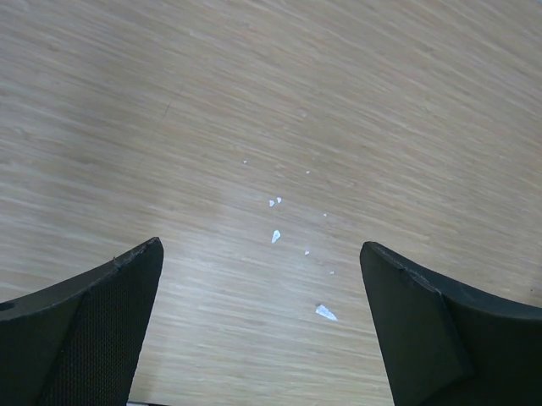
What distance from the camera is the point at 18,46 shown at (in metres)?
0.326

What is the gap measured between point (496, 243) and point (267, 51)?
1.479 ft

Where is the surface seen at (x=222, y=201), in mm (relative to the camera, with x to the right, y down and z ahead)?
(-58, -4, 390)

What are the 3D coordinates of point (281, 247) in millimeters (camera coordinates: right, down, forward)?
(12, 53, 413)

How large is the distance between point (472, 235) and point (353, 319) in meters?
0.231

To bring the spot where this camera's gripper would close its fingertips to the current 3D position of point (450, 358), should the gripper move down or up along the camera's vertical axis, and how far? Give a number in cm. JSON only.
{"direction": "down", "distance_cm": 1.8}

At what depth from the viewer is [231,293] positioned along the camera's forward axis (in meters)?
0.396

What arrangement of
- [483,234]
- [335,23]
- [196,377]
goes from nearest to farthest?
[196,377]
[335,23]
[483,234]

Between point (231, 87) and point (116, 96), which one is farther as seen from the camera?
point (231, 87)

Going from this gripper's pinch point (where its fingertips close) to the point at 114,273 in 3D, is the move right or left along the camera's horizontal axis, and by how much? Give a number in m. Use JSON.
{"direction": "left", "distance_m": 0.044}

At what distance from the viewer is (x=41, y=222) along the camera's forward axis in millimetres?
337

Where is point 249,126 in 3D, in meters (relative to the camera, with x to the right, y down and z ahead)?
(-0.027, -0.094, 0.396)

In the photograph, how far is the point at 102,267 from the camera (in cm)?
10.5

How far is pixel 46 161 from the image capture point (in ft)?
1.101

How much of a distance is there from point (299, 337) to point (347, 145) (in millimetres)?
256

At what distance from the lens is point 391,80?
1.480 feet

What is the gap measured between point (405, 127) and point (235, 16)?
26.5cm

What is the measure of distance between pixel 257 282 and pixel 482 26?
50.2cm

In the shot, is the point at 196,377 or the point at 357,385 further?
the point at 357,385

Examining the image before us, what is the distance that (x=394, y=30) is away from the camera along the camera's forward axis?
1.476 ft

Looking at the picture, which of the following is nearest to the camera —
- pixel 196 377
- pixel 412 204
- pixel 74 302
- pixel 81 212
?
pixel 74 302

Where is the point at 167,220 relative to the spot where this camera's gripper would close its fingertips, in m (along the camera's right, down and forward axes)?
(-0.114, -0.001, 0.223)

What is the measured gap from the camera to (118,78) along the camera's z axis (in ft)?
1.158

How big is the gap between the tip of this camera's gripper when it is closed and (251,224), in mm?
253

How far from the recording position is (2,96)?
323 millimetres

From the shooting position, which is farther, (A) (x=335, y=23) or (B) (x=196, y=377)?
(A) (x=335, y=23)

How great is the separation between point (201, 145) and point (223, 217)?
8.6 cm
